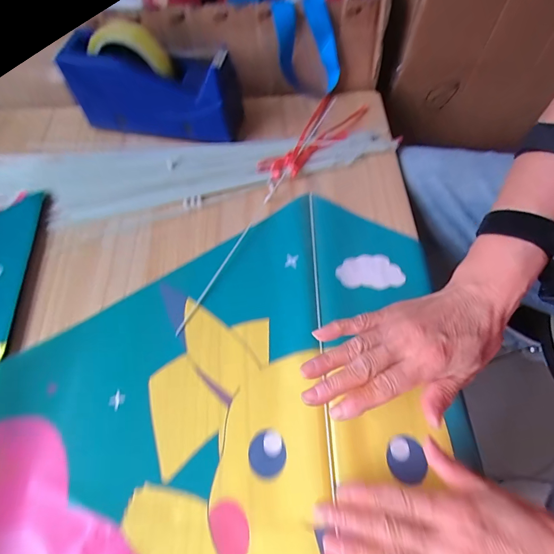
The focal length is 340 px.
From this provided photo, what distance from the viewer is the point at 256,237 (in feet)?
1.25

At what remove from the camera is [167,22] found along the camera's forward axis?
44.9cm

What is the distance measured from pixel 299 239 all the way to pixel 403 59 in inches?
13.18

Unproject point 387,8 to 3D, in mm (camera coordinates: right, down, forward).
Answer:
(137, -334, 427)

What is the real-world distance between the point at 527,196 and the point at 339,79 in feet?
1.03

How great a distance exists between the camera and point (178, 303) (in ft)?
1.19

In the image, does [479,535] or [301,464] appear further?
[301,464]

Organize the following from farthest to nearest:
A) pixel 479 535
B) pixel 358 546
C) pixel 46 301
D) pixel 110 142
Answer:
pixel 110 142 > pixel 46 301 > pixel 358 546 > pixel 479 535

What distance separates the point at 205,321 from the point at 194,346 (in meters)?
0.03

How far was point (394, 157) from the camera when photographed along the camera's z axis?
0.44 m

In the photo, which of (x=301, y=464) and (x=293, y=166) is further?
(x=293, y=166)

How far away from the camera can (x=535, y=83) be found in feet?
1.71

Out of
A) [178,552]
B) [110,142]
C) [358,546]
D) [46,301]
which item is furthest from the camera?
[110,142]

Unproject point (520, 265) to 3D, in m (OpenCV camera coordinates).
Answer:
(0.187, -0.009, 0.264)

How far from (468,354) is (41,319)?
43.0 centimetres

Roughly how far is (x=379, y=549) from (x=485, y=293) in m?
0.20

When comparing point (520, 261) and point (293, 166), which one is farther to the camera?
point (293, 166)

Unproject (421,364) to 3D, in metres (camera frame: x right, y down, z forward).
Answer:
(0.105, 0.064, 0.249)

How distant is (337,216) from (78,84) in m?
0.36

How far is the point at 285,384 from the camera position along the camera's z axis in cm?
32.2

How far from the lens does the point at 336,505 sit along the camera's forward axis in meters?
0.26

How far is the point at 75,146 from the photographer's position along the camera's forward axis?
490mm

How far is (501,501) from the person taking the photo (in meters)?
0.23
